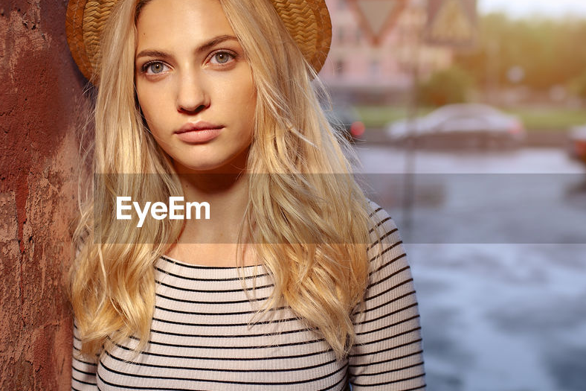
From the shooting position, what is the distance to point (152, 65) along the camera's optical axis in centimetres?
147

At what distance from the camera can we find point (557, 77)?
56.1m

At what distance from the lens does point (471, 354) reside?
506 cm

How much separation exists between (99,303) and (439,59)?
45.0 metres

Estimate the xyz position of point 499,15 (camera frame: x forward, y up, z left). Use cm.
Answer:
(5481, 1492, -1701)

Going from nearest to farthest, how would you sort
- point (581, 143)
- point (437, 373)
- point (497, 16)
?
1. point (437, 373)
2. point (581, 143)
3. point (497, 16)

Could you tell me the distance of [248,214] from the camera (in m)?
1.60

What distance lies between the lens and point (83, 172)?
1596 mm

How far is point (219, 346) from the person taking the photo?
141cm

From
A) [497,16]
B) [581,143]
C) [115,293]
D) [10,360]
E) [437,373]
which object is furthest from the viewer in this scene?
[497,16]

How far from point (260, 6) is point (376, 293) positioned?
0.73m

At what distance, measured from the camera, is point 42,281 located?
1359 millimetres

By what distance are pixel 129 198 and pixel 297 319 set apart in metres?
0.52

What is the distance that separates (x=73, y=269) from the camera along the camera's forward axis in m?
1.51

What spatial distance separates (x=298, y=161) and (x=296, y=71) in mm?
227

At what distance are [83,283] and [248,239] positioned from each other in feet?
1.36

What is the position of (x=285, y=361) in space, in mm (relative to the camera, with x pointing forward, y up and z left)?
(1411, -370, 17)

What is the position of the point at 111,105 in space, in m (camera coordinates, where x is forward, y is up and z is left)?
(1.53, 0.22, 0.44)

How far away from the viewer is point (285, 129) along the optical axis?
154cm

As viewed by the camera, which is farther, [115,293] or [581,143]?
[581,143]

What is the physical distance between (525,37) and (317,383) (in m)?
58.7

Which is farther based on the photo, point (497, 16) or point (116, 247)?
point (497, 16)

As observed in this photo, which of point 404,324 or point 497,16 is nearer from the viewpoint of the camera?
point 404,324
